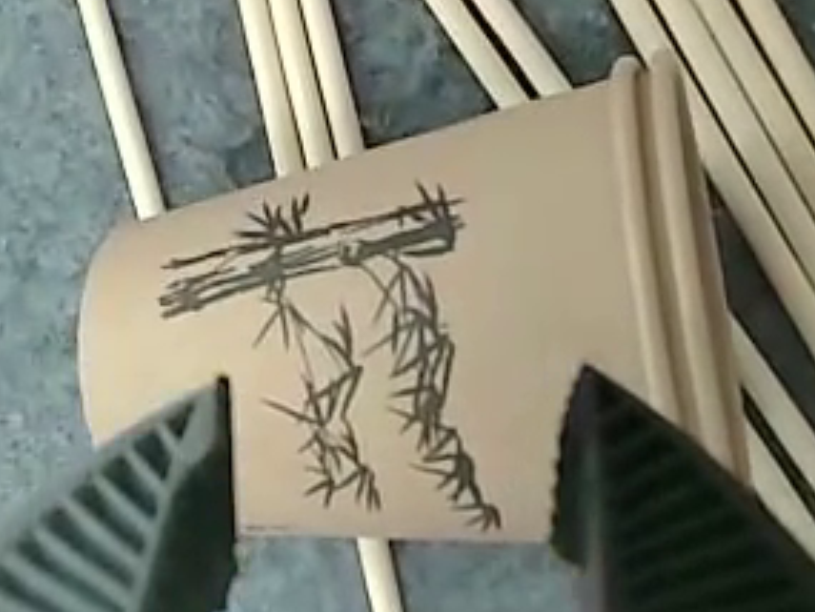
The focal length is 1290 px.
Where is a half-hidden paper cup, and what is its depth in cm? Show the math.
Pixel: (404, 304)
Edge pixels: (353, 159), (477, 540)
Size in pixels = √((477 - 353)² + (540 - 159)²) = 401 px
Physical size ≈ 5.8 cm
Depth = focal length · physical size / size in pixels = 1290 · 5.8 / 401 = 18.7 cm
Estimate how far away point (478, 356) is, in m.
0.170
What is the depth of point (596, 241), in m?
0.162
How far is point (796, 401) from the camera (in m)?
0.227
